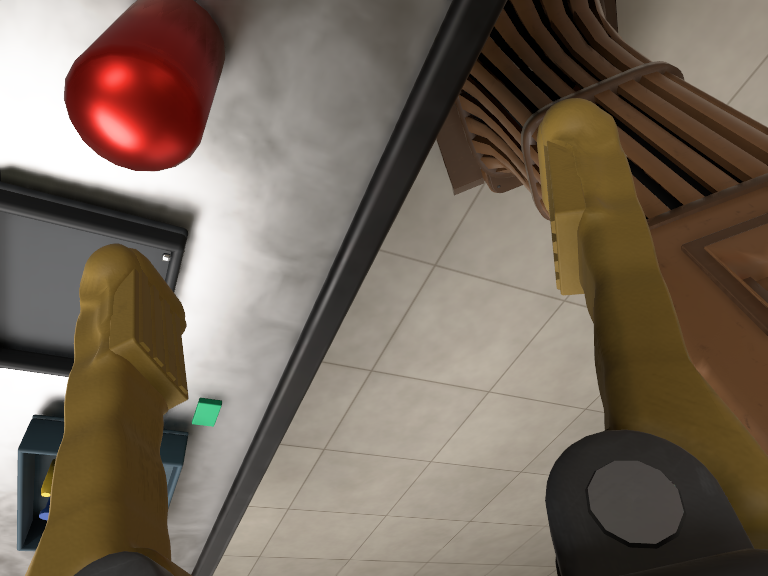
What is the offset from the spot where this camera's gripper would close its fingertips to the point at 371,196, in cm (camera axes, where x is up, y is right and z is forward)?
(4.8, 0.1, 23.3)

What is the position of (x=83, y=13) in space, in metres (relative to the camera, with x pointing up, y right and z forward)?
(0.150, -0.164, 0.279)

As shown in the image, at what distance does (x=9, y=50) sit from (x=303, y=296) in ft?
0.811

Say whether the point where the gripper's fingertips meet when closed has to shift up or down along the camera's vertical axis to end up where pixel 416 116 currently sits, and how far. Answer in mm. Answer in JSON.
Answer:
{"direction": "up", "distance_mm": 94}

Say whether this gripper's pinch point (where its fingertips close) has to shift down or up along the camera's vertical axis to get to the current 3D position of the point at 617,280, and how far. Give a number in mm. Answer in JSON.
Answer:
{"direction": "down", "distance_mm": 17}

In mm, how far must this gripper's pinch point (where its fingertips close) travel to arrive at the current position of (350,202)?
250

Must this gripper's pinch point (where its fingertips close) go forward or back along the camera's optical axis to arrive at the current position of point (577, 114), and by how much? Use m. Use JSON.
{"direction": "back", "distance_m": 0.024}

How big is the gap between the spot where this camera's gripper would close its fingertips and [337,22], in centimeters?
21.6

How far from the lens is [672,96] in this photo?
28.23 inches

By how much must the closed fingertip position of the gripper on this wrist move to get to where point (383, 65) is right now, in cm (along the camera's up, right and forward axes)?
(12.1, 1.0, 18.5)

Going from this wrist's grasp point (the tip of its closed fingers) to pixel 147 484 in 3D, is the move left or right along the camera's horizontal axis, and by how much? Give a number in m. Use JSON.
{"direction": "left", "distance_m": 0.031}

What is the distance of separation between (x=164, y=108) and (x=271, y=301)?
23.6 centimetres

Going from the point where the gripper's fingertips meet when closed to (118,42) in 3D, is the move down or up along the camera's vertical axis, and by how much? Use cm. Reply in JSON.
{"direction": "up", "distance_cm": 8.0}

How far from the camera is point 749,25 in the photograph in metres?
1.324

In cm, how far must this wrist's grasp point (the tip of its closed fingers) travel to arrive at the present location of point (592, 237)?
6.5

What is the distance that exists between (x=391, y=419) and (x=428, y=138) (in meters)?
2.003

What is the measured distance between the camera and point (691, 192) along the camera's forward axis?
1.879 ft

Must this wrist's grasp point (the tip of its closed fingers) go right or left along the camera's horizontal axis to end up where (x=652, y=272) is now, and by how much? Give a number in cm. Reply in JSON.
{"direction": "right", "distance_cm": 5.3}

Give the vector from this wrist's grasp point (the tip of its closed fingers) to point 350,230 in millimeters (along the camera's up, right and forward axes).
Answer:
(26, -15, 254)

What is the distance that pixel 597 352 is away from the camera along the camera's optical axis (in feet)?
0.260
